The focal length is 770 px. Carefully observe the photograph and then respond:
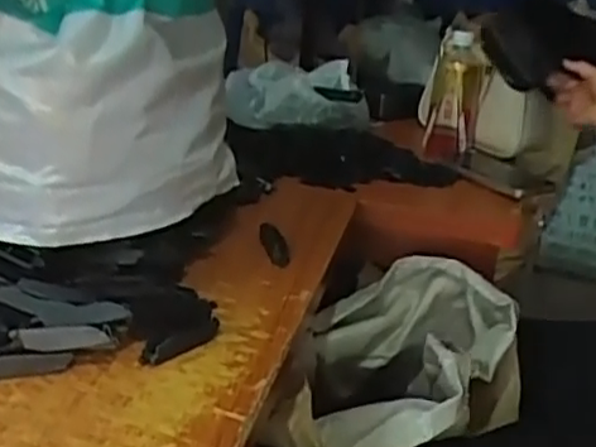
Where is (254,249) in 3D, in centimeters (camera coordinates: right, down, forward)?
(-4.5, 2.7, 80.5)

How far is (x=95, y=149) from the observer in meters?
0.637

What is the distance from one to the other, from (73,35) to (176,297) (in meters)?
0.227

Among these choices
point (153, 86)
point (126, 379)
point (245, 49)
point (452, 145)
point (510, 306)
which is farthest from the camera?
point (245, 49)

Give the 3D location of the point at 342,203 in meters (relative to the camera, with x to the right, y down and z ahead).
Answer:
(0.057, -0.025, 0.978)

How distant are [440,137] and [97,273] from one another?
0.643m

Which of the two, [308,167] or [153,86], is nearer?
[153,86]

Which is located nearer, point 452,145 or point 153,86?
point 153,86

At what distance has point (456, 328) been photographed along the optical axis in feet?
2.893

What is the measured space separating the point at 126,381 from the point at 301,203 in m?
0.464

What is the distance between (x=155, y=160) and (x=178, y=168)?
0.025 meters

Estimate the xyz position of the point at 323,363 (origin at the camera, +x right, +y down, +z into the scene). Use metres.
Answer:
(0.029, 0.158, 0.874)

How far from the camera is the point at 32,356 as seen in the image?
577 millimetres

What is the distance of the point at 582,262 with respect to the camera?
212.1cm

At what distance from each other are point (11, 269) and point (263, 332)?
0.717ft

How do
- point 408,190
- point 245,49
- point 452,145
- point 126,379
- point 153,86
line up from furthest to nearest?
point 245,49 → point 452,145 → point 408,190 → point 153,86 → point 126,379

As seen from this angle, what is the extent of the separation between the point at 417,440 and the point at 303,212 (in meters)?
0.423

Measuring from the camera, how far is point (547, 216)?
6.913ft

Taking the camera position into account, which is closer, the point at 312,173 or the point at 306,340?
the point at 306,340

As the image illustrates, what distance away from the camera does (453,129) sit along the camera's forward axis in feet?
3.798

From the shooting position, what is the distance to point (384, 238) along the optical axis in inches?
40.20

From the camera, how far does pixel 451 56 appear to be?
1183 mm

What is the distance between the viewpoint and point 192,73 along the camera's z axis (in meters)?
0.706
